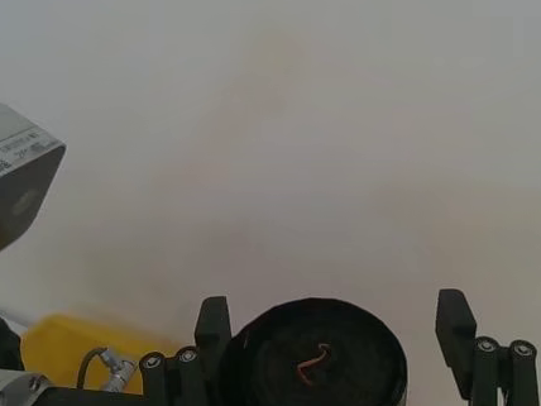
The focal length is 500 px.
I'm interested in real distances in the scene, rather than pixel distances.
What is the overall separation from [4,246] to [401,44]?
20.8cm

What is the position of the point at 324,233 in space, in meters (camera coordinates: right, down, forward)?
(0.037, 0.021, 0.341)

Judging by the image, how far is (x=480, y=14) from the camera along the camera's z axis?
0.236 m

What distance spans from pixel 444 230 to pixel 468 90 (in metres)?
0.086

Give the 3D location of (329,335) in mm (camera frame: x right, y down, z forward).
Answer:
(18, 40, 149)

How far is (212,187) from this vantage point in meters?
0.377

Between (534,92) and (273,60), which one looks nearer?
(534,92)

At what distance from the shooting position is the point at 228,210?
38.0 cm

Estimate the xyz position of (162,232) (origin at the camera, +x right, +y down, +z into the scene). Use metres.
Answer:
(-0.091, 0.025, 0.430)

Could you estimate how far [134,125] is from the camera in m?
0.392

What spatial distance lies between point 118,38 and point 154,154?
88 millimetres

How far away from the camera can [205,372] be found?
14.2cm

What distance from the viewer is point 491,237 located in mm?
279

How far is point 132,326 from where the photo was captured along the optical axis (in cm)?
51.9

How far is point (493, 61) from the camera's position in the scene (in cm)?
24.2

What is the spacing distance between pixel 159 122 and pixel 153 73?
0.036 metres

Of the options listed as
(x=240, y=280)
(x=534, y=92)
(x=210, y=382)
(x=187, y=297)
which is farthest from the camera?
(x=187, y=297)

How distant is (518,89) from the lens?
0.241 m

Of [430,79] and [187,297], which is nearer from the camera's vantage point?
[430,79]

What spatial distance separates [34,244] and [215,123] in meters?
0.304

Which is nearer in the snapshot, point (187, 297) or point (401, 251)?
point (401, 251)

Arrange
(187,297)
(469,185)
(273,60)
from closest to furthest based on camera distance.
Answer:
(469,185) < (273,60) < (187,297)

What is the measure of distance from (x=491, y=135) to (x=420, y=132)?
0.127 ft
